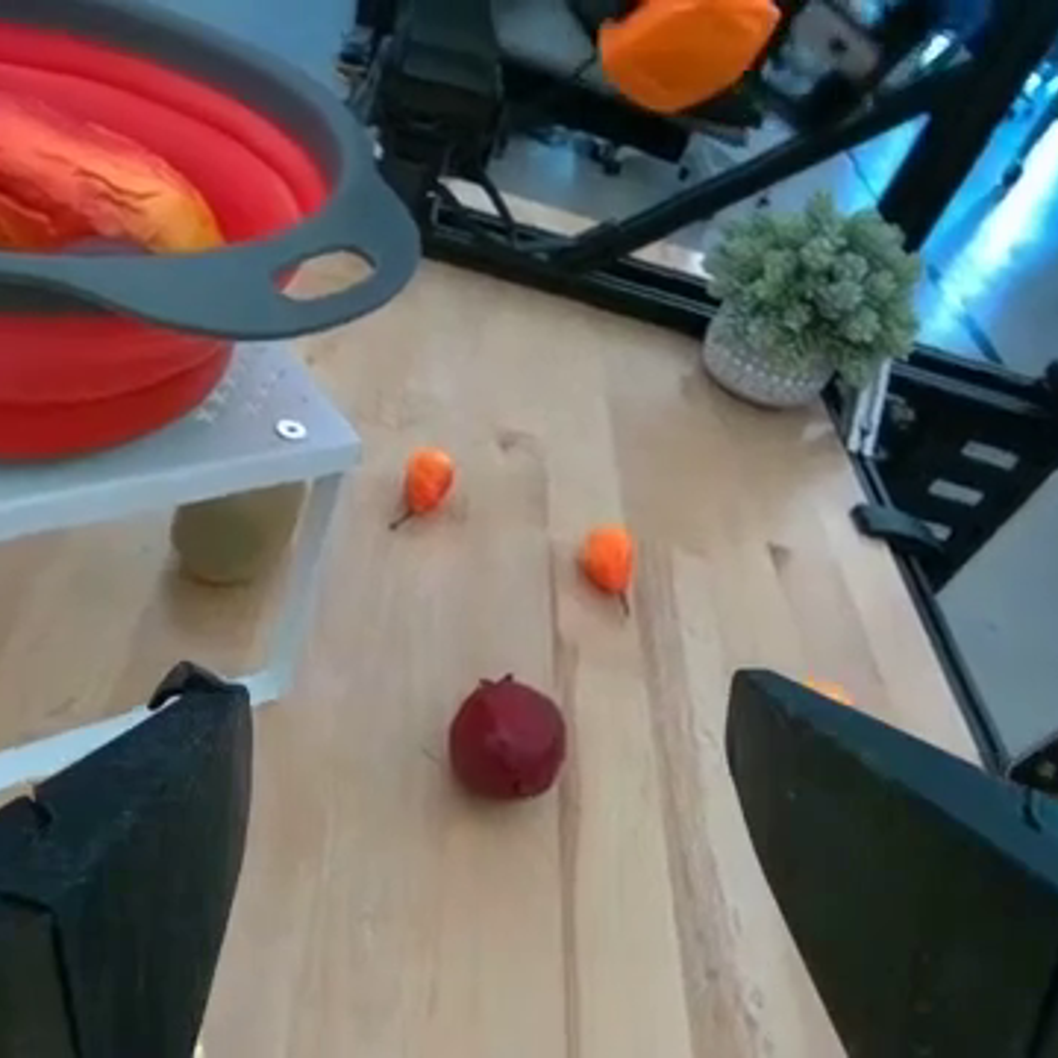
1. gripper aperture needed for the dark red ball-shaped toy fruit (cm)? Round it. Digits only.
4
